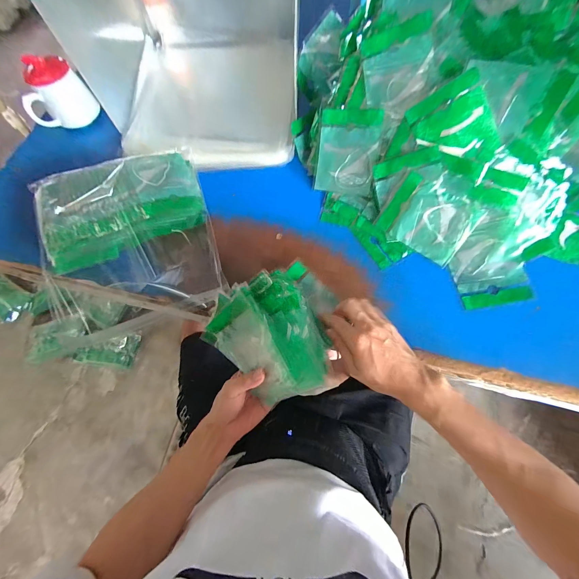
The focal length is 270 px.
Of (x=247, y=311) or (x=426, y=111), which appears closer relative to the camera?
(x=247, y=311)

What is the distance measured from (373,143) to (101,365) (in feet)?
3.93

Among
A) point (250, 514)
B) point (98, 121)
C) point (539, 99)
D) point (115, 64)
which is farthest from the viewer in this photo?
point (98, 121)

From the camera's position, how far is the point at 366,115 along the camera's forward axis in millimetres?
446

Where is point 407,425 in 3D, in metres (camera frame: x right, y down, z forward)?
(0.243, 0.281, 0.563)

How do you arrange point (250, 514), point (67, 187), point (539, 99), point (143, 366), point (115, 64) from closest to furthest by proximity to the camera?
point (250, 514) < point (539, 99) < point (67, 187) < point (115, 64) < point (143, 366)

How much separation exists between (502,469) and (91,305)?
1.32 m

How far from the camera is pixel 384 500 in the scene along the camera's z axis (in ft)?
1.53

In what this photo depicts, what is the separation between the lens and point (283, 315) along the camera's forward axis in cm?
37.7

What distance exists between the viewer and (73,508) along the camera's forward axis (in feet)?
3.14

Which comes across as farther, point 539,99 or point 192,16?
point 192,16

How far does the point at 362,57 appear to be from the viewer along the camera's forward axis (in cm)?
43.9

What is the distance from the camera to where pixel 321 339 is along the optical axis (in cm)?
39.0

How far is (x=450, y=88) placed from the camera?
0.40 m

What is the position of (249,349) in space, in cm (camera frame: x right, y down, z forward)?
(-5.7, 8.5, 38.6)

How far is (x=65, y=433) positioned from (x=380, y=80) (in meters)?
1.46

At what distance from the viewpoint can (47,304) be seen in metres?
1.16

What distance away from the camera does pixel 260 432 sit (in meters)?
0.51

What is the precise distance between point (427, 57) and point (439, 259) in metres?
0.30

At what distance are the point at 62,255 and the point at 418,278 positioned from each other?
57.1 cm

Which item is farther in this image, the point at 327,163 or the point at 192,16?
the point at 192,16

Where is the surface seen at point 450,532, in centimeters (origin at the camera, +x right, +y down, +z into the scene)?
(50.7, 76.8, 85.9)

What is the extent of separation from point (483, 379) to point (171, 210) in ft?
1.81
